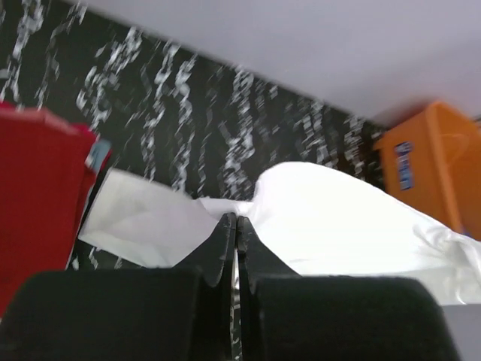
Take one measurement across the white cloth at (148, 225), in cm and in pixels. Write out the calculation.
True size ≈ 13.1 cm
Opposite edges: (133, 262), (166, 185)
Apparent size = √((166 − 133)² + (262 − 185)²) = 84 px
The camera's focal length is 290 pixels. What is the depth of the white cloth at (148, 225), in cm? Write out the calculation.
Distance from the camera = focal length × true size / apparent size = 290 × 13.1 / 84 = 45.2 cm
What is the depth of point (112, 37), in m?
0.535
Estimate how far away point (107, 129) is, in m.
0.480
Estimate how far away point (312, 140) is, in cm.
70.1
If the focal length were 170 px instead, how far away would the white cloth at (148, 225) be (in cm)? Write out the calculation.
Distance from the camera = focal length × true size / apparent size = 170 × 13.1 / 84 = 26.5 cm
